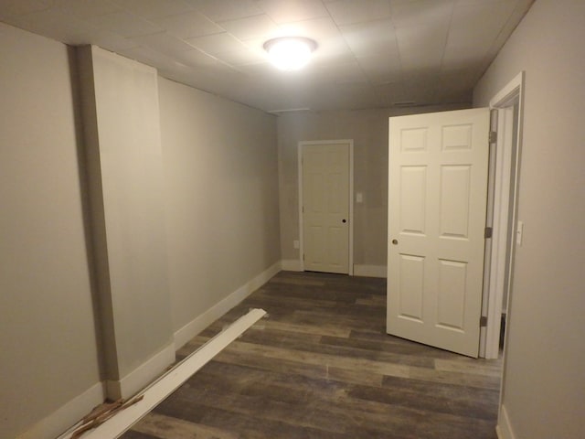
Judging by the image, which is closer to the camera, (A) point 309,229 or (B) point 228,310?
(B) point 228,310

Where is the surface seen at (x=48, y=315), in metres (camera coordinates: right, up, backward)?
(-1.46, -0.58, -2.08)

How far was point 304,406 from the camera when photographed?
7.74 feet

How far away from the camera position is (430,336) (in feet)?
10.2

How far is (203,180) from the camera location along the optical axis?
11.6 feet

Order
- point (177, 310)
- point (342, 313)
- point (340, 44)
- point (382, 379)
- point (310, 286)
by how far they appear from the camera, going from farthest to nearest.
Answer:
point (310, 286) → point (342, 313) → point (177, 310) → point (382, 379) → point (340, 44)

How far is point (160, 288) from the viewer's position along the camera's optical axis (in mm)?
2854

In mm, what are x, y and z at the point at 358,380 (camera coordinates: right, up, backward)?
(501, -1220, -2631)

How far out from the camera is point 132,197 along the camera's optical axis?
99.3 inches

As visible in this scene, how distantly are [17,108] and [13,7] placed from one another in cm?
50

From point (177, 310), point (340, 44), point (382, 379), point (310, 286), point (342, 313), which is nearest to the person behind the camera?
point (340, 44)

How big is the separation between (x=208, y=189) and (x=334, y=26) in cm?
213

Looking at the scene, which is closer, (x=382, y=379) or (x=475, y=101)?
(x=382, y=379)

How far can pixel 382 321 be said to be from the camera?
144 inches

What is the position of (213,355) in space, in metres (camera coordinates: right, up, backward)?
(-0.69, -1.19, -3.04)

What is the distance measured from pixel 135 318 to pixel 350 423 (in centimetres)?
168

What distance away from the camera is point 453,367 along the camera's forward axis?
279 centimetres

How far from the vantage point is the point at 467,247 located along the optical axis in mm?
2859

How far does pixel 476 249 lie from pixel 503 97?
1177 mm

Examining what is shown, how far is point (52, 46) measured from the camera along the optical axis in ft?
6.76

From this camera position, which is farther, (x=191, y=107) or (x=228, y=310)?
(x=228, y=310)

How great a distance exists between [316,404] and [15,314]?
1.90 m

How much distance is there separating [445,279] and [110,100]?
293 cm
